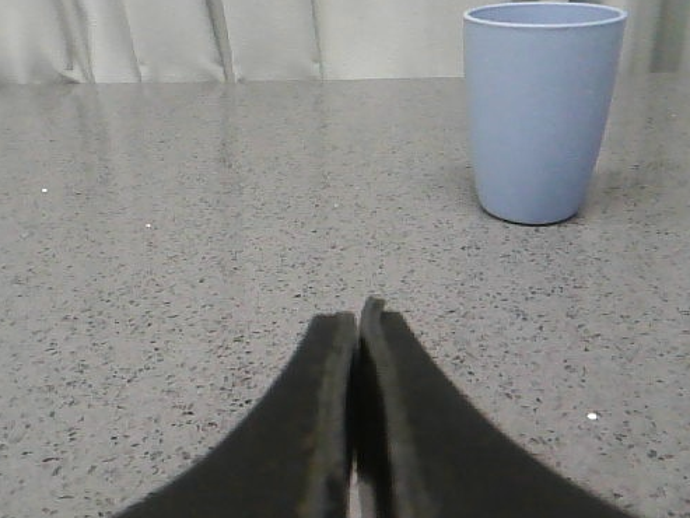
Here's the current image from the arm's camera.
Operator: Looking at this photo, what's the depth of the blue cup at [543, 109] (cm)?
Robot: 32.0 centimeters.
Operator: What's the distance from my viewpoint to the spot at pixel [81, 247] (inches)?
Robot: 14.2 inches.
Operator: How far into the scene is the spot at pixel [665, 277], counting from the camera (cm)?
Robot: 30.8 centimeters.
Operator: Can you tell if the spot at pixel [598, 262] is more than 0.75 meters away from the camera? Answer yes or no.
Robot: No.
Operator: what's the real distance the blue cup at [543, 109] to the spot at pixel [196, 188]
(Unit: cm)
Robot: 21.7 centimeters.
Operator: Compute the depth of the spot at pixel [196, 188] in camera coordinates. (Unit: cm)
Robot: 42.8 centimeters.
